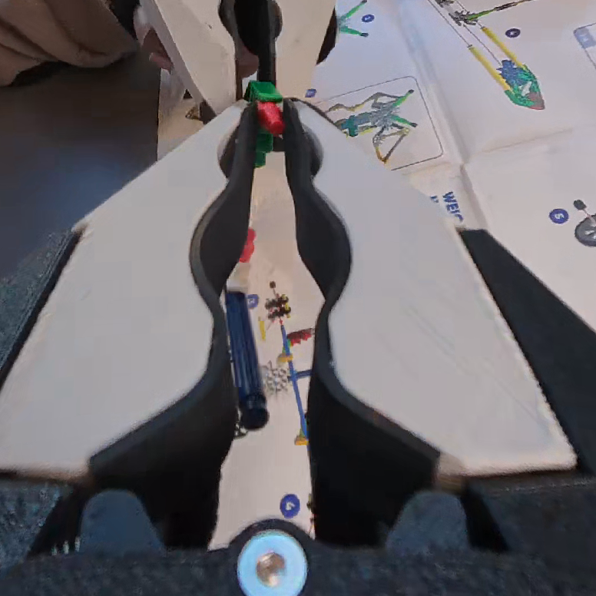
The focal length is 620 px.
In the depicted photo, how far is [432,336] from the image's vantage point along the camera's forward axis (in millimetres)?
81

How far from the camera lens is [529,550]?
0.207ft

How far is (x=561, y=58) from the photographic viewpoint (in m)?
0.271

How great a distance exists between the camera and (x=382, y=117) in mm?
285

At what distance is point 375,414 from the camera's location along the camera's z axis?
0.239 ft

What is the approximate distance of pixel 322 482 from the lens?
219 mm

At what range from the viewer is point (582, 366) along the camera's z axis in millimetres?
78
